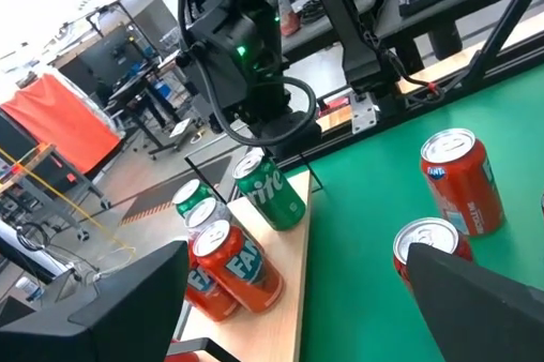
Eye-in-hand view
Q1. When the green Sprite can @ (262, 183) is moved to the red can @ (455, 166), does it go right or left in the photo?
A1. right

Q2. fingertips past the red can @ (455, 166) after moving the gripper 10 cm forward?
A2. nope

